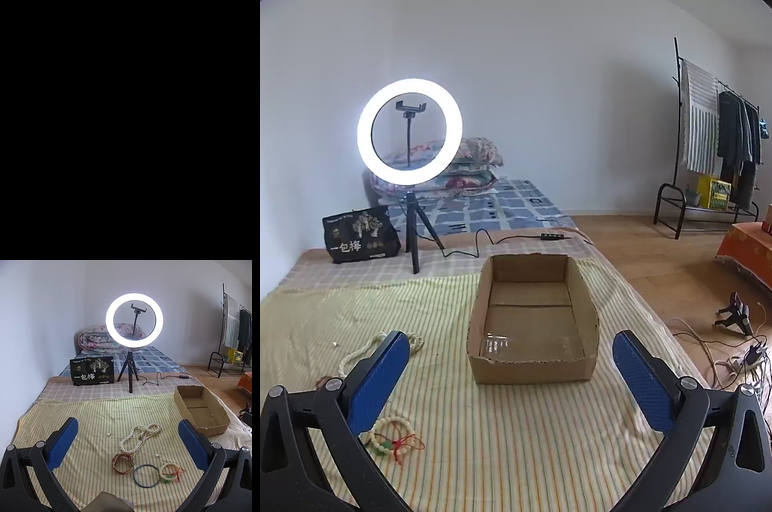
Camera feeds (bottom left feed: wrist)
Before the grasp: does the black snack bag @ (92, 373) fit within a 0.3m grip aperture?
Yep
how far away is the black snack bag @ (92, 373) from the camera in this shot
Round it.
0.61m
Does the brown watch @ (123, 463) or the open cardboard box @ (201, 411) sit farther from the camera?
The open cardboard box
